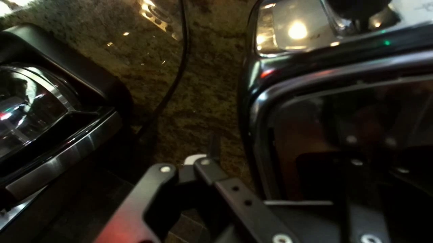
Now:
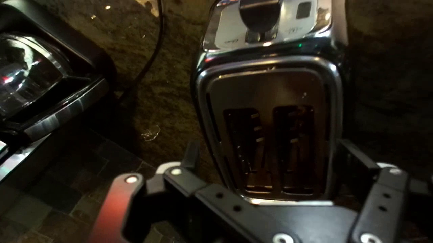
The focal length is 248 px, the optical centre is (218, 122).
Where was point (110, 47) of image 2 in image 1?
[125, 74]
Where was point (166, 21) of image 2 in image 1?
[191, 37]
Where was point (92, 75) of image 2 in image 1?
[105, 108]
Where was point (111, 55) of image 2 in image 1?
[126, 83]
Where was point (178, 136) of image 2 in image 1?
hidden
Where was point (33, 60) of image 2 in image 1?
[36, 93]
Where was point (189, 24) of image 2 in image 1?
[220, 37]
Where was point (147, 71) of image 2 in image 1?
[169, 100]
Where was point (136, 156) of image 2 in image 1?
hidden
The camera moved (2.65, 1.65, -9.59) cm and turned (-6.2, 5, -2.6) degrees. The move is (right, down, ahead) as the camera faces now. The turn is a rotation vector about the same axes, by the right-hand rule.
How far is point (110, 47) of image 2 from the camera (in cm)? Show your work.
Same point in image 1: (125, 74)
Lens distortion: small
Corrected for the turn = (125, 74) rotated by (6.2, -5, 2.6) degrees = (99, 38)
Disparity in x = 99 - 110 = -11 px
Pixels from centre = 99 - 218 = -119 px
Depth = (focal length * move right - pixels from centre * move ahead) / disparity = (248 * 2.65 - (-119) * (-9.59)) / (-11) = (657.2 - 1141.21) / (-11) = -484.01 / (-11) = 44.0 cm
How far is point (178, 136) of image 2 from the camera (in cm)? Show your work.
Same point in image 1: hidden, so can't triangulate
Depth ~ 56.2 cm
